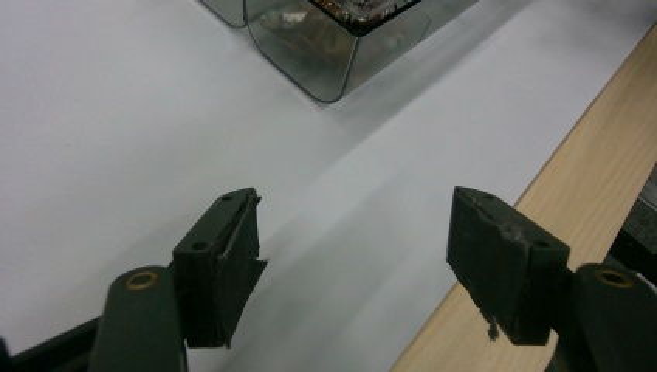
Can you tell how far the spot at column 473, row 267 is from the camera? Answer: 8.6 cm
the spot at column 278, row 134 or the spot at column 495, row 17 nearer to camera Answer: the spot at column 278, row 134
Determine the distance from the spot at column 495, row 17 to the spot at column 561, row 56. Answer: 4.8 cm
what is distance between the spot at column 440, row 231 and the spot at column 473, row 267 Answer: 5.1 cm
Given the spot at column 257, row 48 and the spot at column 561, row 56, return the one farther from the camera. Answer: the spot at column 561, row 56
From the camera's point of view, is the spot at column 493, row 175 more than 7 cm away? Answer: yes
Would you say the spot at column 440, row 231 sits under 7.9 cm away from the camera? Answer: no
